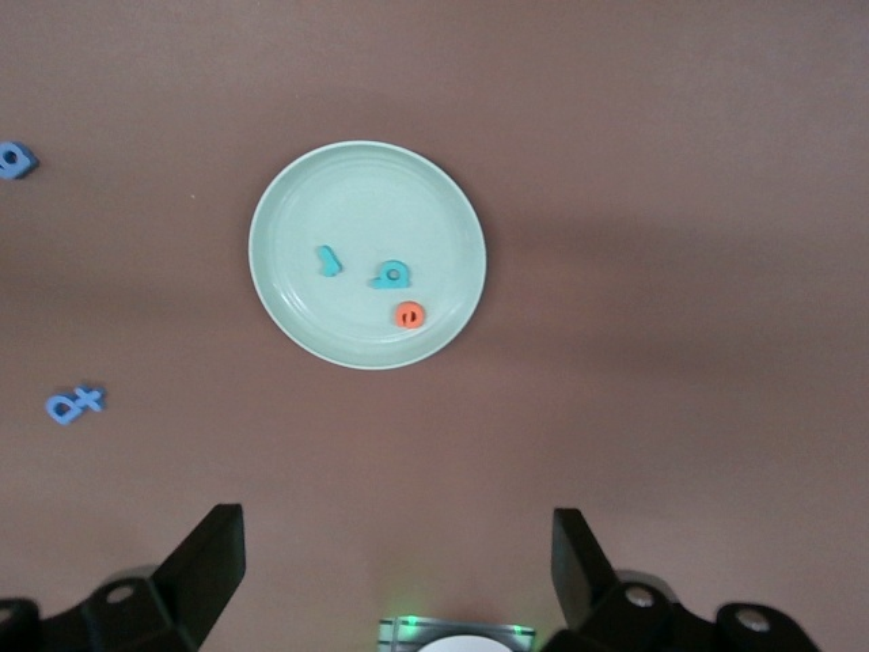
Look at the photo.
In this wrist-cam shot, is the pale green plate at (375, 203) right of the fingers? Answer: No
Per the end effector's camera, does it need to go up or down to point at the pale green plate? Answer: Up
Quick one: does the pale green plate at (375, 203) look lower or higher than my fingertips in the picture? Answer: Higher
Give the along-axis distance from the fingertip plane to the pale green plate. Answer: 297 mm
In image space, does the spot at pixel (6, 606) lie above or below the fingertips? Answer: Below
